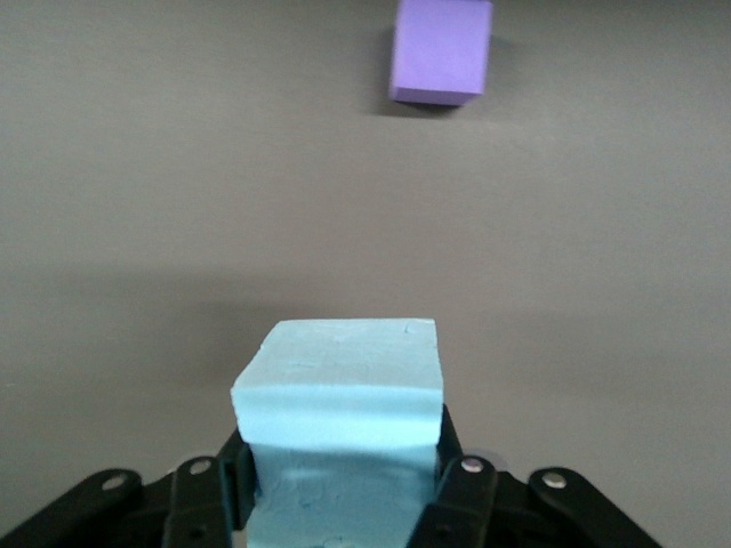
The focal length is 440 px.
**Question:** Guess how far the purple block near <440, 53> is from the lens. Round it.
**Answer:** 31cm.

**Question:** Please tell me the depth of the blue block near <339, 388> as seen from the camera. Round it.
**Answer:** 12cm.

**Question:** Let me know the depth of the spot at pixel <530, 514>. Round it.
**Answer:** 10cm.

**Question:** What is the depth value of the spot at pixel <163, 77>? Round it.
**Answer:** 36cm.

